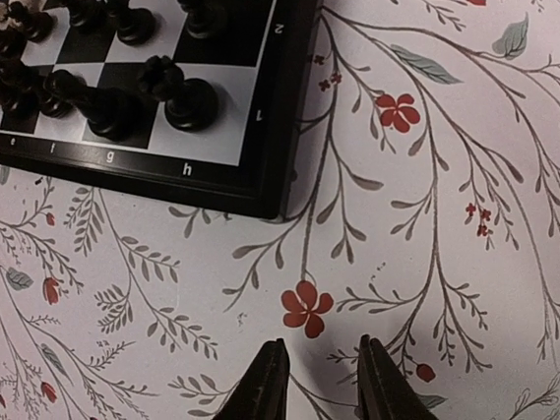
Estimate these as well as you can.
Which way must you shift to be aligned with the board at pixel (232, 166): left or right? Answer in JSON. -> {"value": "left"}
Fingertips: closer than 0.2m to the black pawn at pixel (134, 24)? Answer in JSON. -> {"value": true}
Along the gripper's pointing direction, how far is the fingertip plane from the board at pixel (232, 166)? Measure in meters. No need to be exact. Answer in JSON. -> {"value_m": 0.03}
